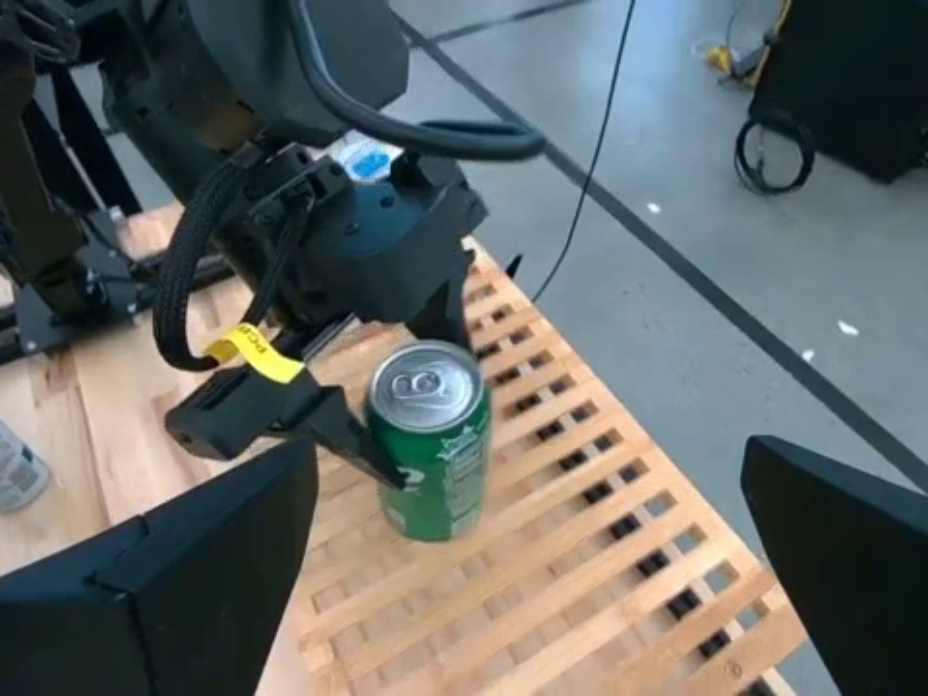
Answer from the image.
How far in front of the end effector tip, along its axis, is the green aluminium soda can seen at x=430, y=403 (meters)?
0.177

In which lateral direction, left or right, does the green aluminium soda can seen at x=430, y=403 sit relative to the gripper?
left

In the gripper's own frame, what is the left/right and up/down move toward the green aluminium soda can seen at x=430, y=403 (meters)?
left by 0.034, down by 0.072

